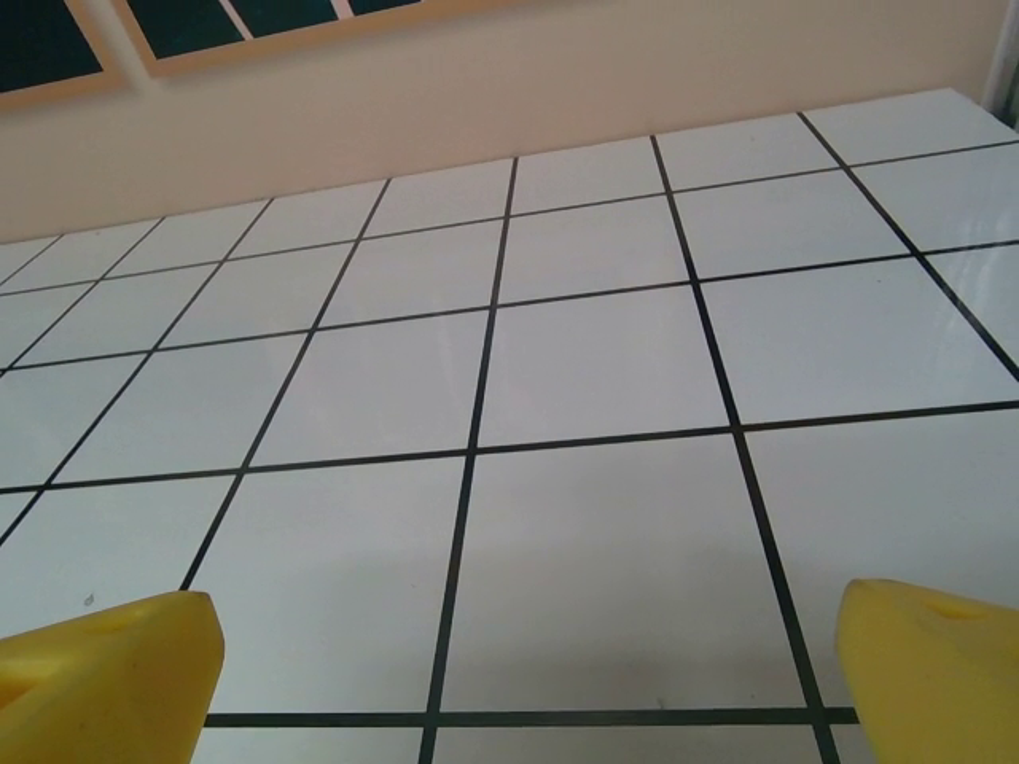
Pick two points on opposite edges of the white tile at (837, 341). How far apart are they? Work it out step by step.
Actual size ≈ 9.6 cm
Edge pixels: (721, 354), (972, 328)
Size in the image = √((972 − 721)² + (354 − 328)²) = 252 px
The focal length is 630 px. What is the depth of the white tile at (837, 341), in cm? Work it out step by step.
Depth = focal length × actual size / size in the image = 630 × 9.6 / 252 = 24.0 cm
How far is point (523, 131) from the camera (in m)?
0.458
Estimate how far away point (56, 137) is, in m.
0.487
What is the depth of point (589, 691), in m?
0.170
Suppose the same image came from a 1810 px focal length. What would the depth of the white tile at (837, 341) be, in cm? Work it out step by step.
Depth = focal length × actual size / size in the image = 1810 × 9.6 / 252 = 69.0 cm
